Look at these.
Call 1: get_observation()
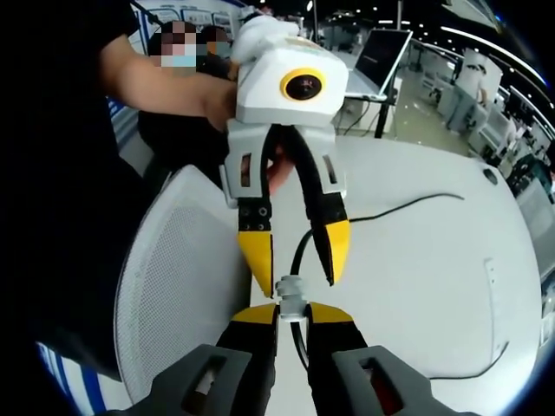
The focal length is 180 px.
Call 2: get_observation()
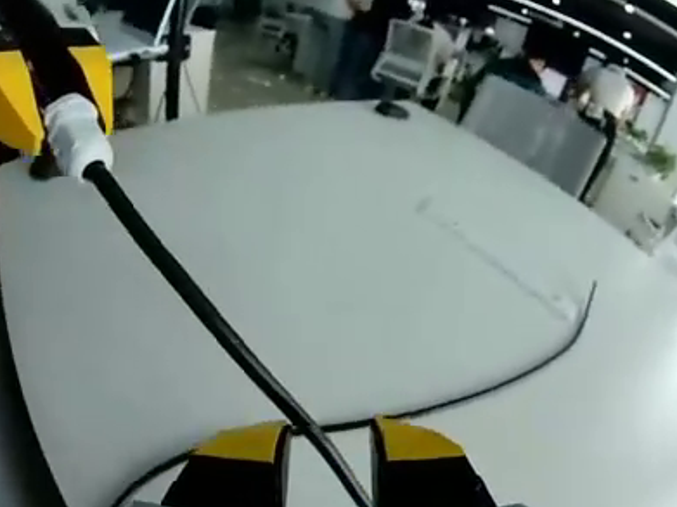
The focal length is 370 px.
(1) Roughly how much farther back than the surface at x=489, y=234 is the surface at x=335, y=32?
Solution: approx. 2553 millimeters
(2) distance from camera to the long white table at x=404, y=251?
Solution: approx. 478 millimeters
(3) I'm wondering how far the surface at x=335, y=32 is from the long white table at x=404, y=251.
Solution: approx. 3434 millimeters
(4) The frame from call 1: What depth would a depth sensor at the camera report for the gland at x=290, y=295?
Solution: approx. 112 millimeters
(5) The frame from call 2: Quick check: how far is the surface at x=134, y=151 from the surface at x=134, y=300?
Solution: approx. 326 millimeters
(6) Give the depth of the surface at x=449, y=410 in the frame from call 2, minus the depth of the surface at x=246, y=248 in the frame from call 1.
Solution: 187 millimeters
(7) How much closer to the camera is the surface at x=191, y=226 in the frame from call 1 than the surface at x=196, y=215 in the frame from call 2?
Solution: 159 millimeters
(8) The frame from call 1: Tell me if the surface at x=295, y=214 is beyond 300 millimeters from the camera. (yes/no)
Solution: yes
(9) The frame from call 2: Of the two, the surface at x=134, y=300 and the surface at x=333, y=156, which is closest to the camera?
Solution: the surface at x=134, y=300
